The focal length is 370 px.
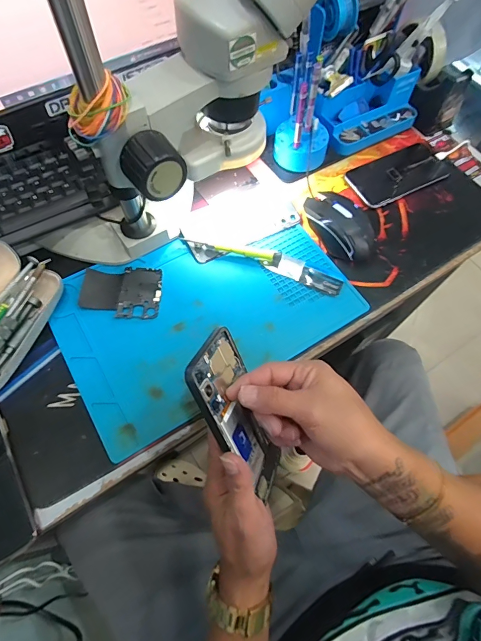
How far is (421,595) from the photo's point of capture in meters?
0.378

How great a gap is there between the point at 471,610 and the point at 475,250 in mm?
406

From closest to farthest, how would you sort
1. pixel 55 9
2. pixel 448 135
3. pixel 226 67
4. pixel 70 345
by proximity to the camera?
pixel 55 9, pixel 226 67, pixel 70 345, pixel 448 135

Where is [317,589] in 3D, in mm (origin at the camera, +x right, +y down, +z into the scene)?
(88, 307, 425)

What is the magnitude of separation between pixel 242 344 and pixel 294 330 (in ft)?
0.217

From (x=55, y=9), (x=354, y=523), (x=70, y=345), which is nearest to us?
(x=55, y=9)

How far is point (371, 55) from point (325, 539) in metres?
0.673

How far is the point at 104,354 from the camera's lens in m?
0.420

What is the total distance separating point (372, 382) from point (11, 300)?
535 mm

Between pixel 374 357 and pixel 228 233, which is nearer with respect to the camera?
pixel 228 233

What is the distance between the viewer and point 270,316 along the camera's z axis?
0.451 metres

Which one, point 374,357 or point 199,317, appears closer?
point 199,317

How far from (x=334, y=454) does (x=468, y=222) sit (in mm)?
410

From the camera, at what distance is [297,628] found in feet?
1.294

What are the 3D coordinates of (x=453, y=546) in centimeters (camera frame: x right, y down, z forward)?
(18.7, 19.9, 32.8)

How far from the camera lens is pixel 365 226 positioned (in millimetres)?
480

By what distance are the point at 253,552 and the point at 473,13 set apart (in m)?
0.764

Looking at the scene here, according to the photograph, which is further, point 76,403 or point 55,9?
point 76,403

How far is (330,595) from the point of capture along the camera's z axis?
0.419m

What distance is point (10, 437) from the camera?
1.232ft

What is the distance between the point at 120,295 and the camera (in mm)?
449

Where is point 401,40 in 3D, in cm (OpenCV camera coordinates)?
(23.5, -40.7, 54.2)

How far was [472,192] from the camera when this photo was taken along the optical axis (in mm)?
541
